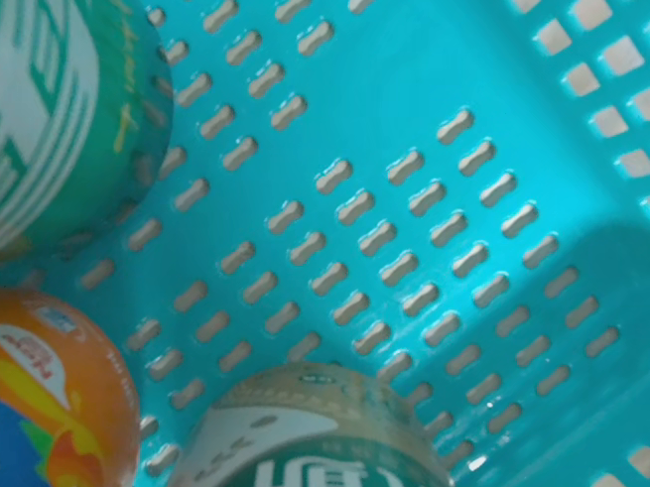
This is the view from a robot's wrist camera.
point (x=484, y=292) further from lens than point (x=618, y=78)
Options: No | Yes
Yes
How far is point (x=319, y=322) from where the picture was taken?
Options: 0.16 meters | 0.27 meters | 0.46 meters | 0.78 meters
0.16 meters
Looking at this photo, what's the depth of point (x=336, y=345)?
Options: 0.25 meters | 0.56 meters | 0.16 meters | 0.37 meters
0.16 meters
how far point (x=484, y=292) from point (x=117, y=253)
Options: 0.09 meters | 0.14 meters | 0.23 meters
0.09 meters
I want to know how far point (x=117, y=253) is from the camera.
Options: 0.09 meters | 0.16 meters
0.16 meters
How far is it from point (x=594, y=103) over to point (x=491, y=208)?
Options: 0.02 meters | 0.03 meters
0.03 meters
